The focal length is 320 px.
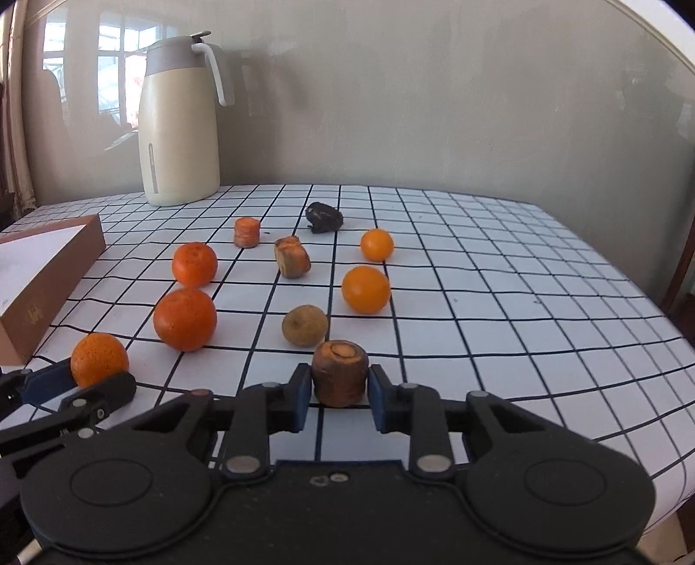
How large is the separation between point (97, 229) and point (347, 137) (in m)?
0.426

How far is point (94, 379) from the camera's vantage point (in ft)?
0.452

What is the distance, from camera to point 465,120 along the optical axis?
49.5cm

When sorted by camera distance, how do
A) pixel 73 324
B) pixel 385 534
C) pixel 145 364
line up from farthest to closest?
pixel 73 324 → pixel 145 364 → pixel 385 534

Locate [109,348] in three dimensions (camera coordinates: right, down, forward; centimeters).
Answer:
(-13.4, 3.0, 15.0)

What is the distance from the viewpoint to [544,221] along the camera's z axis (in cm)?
46.4

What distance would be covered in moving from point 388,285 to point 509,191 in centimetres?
49.0

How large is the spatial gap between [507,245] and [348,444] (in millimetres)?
323

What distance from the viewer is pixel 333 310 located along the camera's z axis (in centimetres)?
24.2

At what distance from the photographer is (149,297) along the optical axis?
0.245 metres

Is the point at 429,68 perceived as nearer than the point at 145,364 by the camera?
No

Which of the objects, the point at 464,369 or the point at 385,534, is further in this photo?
the point at 464,369

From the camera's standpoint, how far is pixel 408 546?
3.7 cm

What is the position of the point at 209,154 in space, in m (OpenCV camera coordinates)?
(-0.208, -0.220, 0.444)

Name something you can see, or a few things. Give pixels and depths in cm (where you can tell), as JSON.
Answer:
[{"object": "upright carrot stub", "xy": [340, 373], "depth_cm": 13.8}, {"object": "box", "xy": [47, 278]}]

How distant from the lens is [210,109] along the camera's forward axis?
412 millimetres

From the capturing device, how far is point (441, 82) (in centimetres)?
46.1

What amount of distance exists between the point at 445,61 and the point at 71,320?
0.642 m
